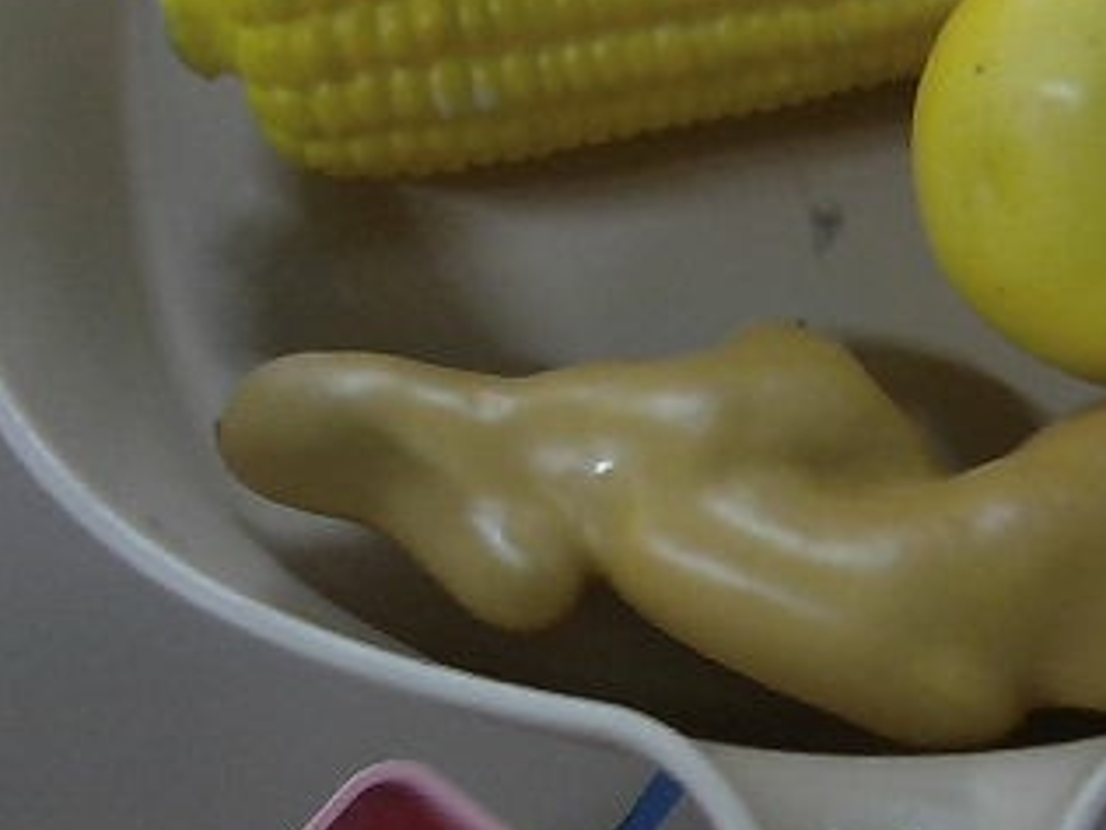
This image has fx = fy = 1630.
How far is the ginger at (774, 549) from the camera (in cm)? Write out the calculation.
Actual span ≈ 3.7 cm
Edges: (758, 677), (802, 330)
Span in the image = √((802 - 758)² + (677 - 330)²) = 350 px
Depth = focal length · actual span / span in the image = 1630 · 3.7 / 350 = 17.2 cm
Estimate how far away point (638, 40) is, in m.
0.193
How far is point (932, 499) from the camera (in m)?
0.164
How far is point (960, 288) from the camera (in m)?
0.187
